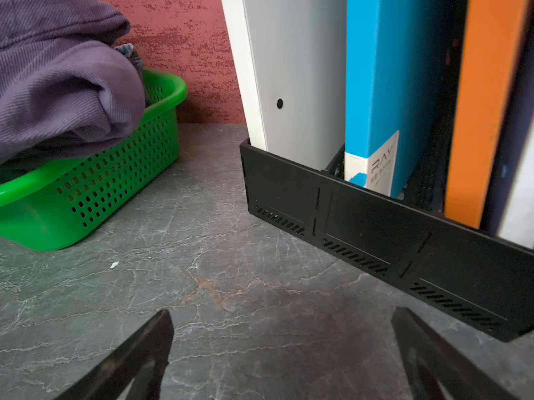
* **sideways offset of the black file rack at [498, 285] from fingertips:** Right by 15 centimeters.
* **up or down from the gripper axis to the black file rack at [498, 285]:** Down.
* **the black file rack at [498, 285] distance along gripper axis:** 5 centimeters.
